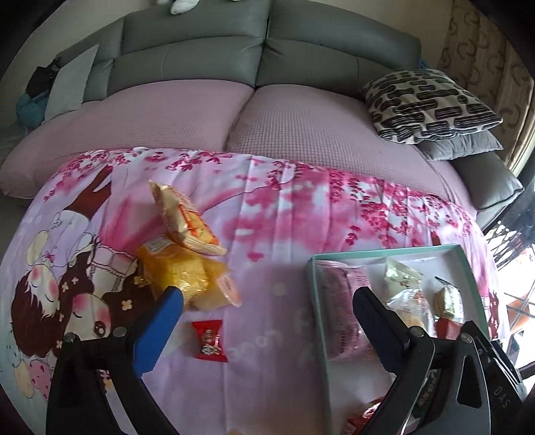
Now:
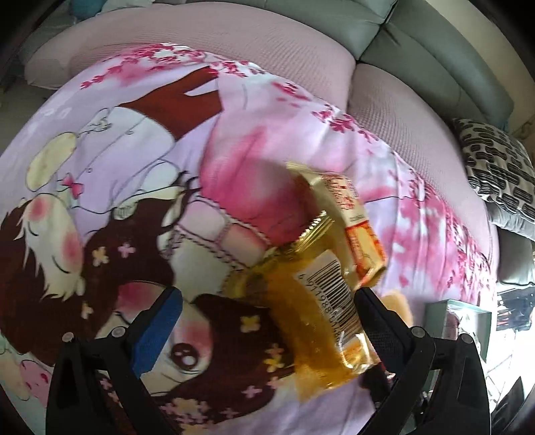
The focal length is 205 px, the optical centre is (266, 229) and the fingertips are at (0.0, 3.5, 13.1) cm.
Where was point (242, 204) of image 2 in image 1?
[121, 242]
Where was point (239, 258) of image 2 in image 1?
[119, 270]
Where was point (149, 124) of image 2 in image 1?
[78, 216]
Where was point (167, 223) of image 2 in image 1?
[88, 262]
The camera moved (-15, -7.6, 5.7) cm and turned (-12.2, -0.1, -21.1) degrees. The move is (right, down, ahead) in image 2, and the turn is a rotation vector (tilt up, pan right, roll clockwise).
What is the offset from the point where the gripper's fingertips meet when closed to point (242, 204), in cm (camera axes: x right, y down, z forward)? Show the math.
In image 1: (121, 242)
Lens distortion: too large to triangulate
Depth by eye ≈ 14.2 cm
Right of the camera = (x - centre x) × depth / focal length = (242 - 266) × 14.2 / 205 = -1.7 cm
Down from the camera = (y - centre y) × depth / focal length = (204 - 229) × 14.2 / 205 = -1.7 cm
From the fingertips = (right, down, depth) - fingertips = (-1.7, -1.7, 14.2) - (0.0, 3.5, 13.1) = (-1.7, -5.2, 1.1) cm
Between the fingers? no
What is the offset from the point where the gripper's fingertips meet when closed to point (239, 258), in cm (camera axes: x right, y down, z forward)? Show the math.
In image 1: (119, 270)
Lens distortion: too large to triangulate
Depth by eye ≈ 13.2 cm
Right of the camera = (x - centre x) × depth / focal length = (239 - 266) × 13.2 / 205 = -1.7 cm
Down from the camera = (y - centre y) × depth / focal length = (258 - 229) × 13.2 / 205 = 1.9 cm
From the fingertips = (right, down, depth) - fingertips = (-1.7, 1.9, 13.2) - (0.0, 3.5, 13.1) = (-1.7, -1.6, 0.1) cm
Between the fingers? maybe
